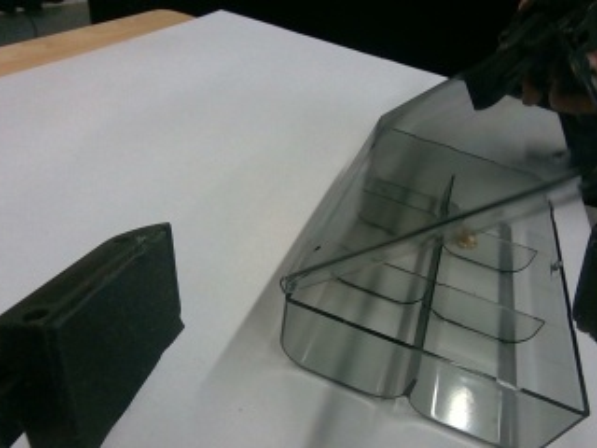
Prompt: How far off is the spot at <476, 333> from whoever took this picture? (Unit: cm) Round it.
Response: 22cm

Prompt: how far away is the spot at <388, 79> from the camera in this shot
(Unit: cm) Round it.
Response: 49cm

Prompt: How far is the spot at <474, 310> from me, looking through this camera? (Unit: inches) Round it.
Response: 8in

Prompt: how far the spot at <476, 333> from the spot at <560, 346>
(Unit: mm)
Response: 53mm

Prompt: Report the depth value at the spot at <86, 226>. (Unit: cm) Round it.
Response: 25cm

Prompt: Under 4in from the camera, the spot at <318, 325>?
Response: No

